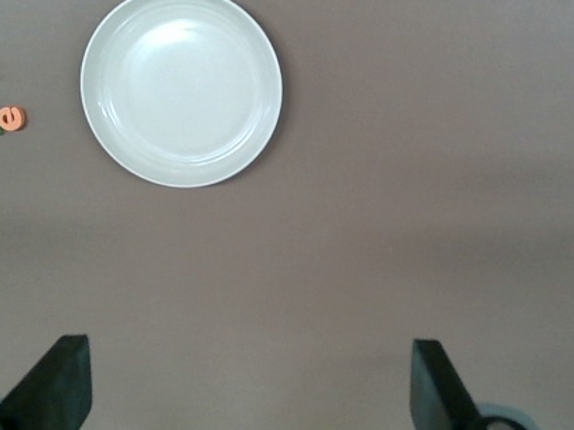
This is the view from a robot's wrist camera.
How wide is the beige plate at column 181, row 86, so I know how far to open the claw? 7.9 in or so.
